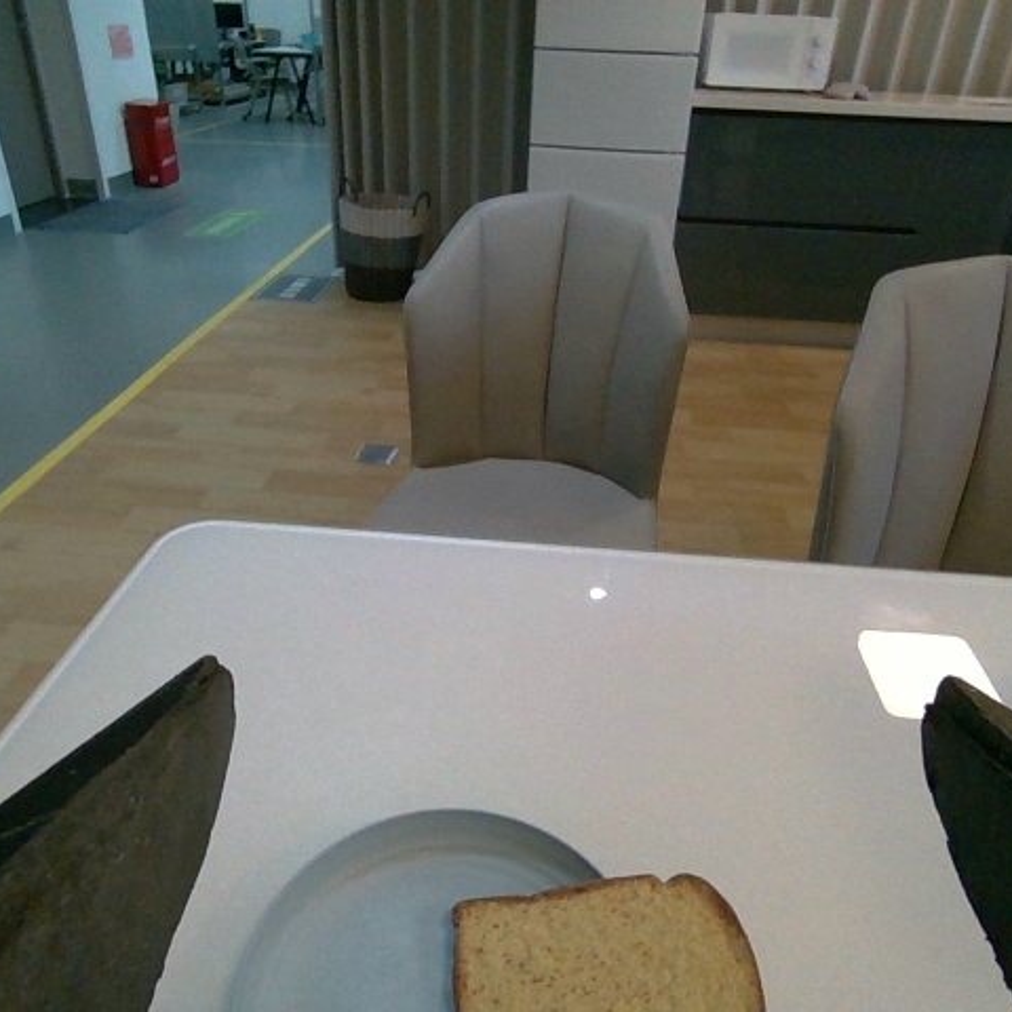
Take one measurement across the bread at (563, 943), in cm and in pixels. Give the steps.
Actual size ~ 14.2 cm
Opposite edges: (456, 943), (747, 943)
Size in pixels = 747 - 456 = 291 px
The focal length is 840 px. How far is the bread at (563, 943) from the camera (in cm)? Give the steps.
Distance from the camera = focal length * actual size / size in pixels = 840 * 14.2 / 291 = 41.0 cm
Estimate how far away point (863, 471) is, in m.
1.11
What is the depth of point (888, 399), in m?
1.10
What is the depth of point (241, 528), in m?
0.82
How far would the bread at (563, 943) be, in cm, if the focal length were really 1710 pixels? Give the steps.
Distance from the camera = focal length * actual size / size in pixels = 1710 * 14.2 / 291 = 83.4 cm
